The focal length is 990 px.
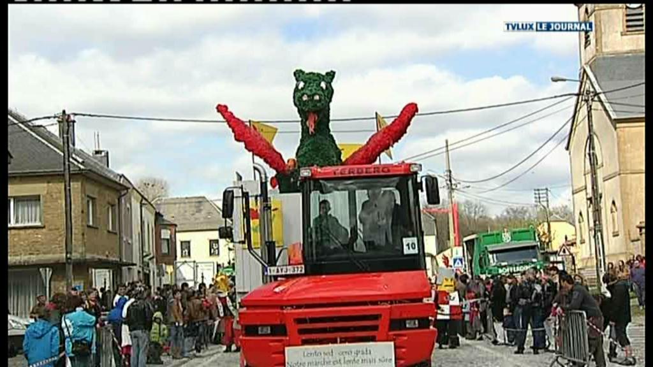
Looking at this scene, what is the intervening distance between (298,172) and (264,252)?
4.99ft

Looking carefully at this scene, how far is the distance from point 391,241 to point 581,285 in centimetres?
483

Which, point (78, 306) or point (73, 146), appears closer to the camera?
point (78, 306)

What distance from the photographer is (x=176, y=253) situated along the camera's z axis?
79.2m

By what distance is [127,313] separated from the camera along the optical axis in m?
18.5

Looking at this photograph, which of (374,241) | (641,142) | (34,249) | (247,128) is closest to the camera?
(374,241)

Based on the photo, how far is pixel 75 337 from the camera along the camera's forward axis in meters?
14.1

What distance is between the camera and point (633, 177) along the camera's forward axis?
53438 millimetres

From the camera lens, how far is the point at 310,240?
42.1ft

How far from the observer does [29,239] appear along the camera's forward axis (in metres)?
38.2

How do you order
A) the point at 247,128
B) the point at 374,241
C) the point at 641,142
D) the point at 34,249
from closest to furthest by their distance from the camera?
the point at 374,241
the point at 247,128
the point at 34,249
the point at 641,142

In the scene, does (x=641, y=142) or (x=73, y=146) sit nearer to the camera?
(x=73, y=146)

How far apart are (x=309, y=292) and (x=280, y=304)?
1.25ft

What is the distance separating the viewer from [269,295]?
11.7 metres

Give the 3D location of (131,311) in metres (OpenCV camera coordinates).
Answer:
(-3.61, 2.37, 18.42)

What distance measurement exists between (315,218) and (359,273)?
0.95m

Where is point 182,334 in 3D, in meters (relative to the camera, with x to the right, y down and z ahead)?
(-3.61, 3.79, 24.98)

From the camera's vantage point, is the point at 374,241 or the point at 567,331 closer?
the point at 374,241

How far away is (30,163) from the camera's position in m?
39.4

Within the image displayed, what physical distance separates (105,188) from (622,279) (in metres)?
29.2

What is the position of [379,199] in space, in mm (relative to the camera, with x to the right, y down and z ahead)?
(677, 201, 12797)

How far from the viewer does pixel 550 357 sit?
20562mm

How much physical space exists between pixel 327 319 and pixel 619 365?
8.82 m
